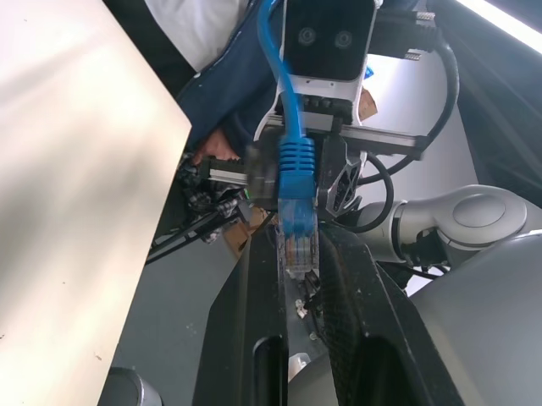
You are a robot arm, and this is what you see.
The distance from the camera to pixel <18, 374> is 17 centimeters.
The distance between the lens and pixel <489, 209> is 29 centimeters.
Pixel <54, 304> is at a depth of 21 centimeters.
